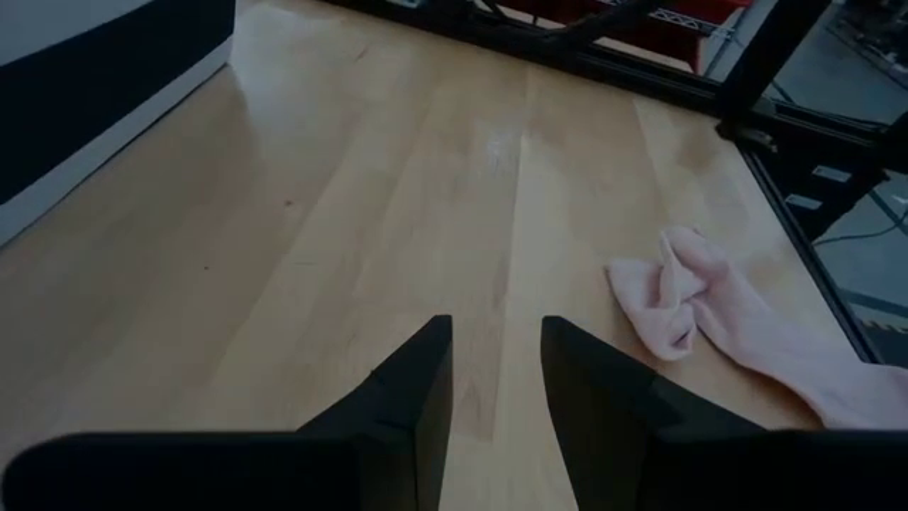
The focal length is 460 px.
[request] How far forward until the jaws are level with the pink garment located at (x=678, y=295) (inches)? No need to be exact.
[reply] 7
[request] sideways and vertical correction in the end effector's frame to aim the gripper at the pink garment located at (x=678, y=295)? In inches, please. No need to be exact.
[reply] right: 5; down: 3
